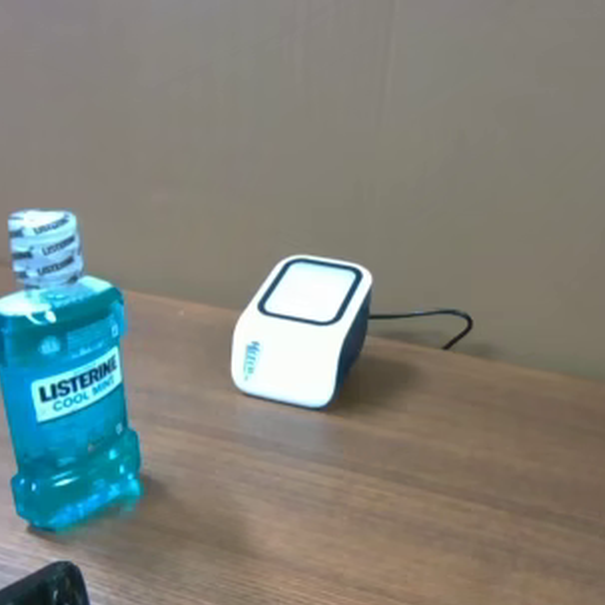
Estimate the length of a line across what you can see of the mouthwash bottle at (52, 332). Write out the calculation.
Physical size: about 17.3 cm
Edge pixels: (37, 211), (76, 522)
Size in the image = sqrt((76 - 37)^2 + (522 - 211)^2) = 313 px
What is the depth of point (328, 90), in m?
0.605
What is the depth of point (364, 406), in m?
0.532
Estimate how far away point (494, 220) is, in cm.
61.2
